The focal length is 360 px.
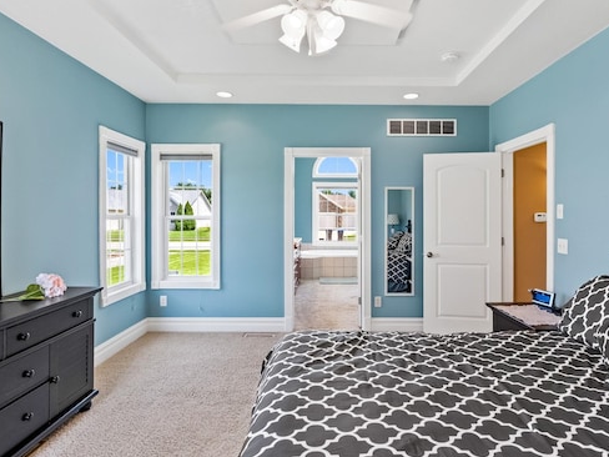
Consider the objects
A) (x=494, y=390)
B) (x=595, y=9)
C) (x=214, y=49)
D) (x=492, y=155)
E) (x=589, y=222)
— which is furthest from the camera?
(x=492, y=155)

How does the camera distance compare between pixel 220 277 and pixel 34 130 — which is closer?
pixel 34 130

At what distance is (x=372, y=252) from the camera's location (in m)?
4.03

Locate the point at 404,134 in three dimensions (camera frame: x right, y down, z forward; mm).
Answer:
(1137, -1059, 3971)

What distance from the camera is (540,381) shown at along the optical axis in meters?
1.34

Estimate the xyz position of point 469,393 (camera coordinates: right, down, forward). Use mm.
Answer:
(595, 592, 1262)

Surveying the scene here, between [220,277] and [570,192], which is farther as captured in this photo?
[220,277]

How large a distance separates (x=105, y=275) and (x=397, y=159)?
3.16 m

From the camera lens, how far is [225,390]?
2803 mm

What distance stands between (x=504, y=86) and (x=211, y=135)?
305cm

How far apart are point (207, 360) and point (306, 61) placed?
2.81 meters

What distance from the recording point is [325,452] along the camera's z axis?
0.98 m

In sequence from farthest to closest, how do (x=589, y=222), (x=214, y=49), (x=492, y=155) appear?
(x=492, y=155) > (x=214, y=49) > (x=589, y=222)

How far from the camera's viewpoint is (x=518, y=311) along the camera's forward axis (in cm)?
262

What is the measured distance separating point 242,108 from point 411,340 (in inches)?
125

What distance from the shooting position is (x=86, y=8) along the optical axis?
228cm

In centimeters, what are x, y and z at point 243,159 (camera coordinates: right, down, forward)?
(-66, -78, 409)

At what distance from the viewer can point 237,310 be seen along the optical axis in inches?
164

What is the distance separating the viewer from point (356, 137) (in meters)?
4.00

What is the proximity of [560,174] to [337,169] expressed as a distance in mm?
5329

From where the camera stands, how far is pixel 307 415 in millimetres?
1161

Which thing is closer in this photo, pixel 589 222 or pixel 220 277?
pixel 589 222

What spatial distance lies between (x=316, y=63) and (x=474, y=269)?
2.54 meters
